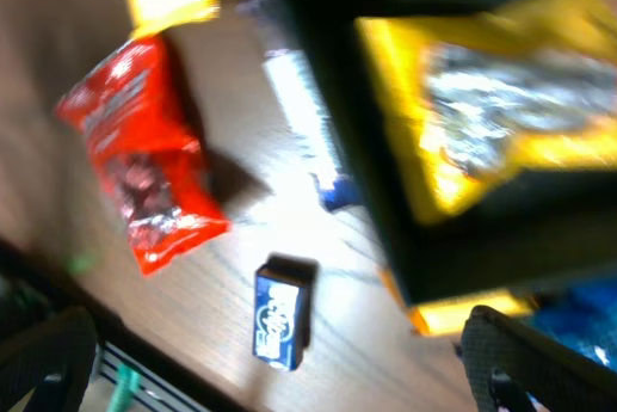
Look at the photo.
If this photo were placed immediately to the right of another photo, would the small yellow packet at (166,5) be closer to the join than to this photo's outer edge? yes
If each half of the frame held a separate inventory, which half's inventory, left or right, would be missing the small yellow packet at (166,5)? right
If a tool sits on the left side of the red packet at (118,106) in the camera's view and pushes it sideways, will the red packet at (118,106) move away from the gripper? no
